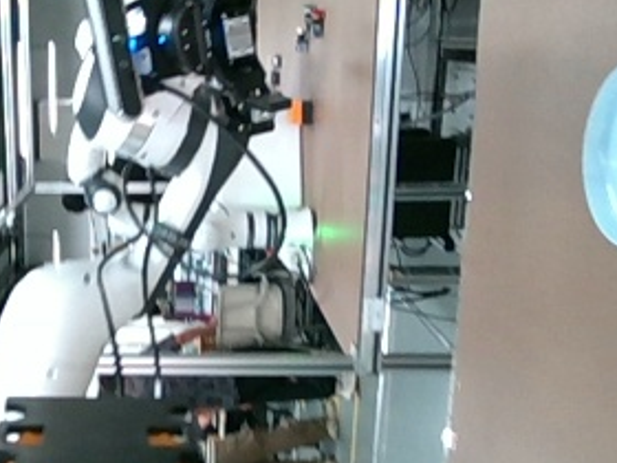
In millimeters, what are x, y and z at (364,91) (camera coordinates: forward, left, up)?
(2053, -125, 329)

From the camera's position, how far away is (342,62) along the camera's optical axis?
2299 mm

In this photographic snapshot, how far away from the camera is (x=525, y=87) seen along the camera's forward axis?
46.52 inches

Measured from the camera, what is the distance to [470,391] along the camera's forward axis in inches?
53.56

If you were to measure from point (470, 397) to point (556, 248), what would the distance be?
35.9 centimetres

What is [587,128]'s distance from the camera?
95.6cm

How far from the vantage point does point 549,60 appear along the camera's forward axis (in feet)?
3.642

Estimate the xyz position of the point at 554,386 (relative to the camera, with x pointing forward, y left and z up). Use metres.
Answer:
(1.090, -0.290, -0.187)

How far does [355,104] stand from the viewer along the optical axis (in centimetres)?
215.0

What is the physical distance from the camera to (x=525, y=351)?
1.175 meters

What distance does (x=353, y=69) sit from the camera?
2.157m

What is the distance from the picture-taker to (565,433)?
41.88 inches

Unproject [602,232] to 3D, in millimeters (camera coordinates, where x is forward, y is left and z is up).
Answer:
(981, -311, -1)
